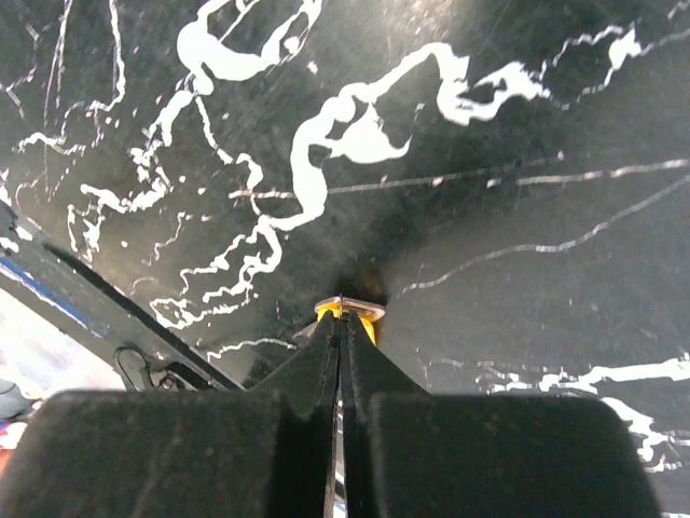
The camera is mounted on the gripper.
[INFO] the spot at (458, 335) distance from lens (cm): 16
[INFO] measured depth of the spot at (334, 302) (cm): 17
[INFO] depth to the spot at (174, 310) (cm): 24
[INFO] camera depth of the spot at (247, 227) (cm): 16
[INFO] 3D distance between the spot at (458, 335) and the spot at (174, 310) (cm): 16
[INFO] the spot at (344, 308) depth estimate (cm): 17
[INFO] farther one between the spot at (483, 234) and the spot at (505, 31): spot at (483, 234)
[INFO] Euclidean distance the spot at (483, 234) to the spot at (334, 302) (cm): 7
